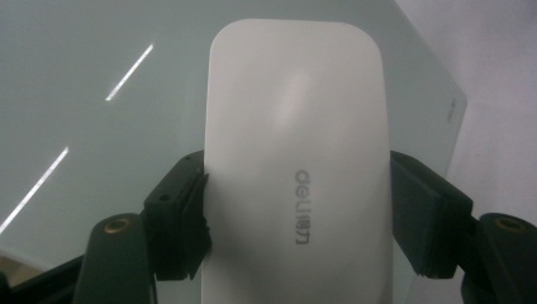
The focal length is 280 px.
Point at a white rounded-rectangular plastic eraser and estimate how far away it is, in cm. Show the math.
Pixel: (299, 198)
Endpoints: (205, 162), (388, 162)
Size in pixels = 388 − 205 = 183 px
Physical size ≈ 5.7 cm
Depth = focal length × physical size ÷ size in pixels = 280 × 5.7 ÷ 183 = 8.7 cm
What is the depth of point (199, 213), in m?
0.08
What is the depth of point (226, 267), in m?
0.08
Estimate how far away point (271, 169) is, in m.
0.08
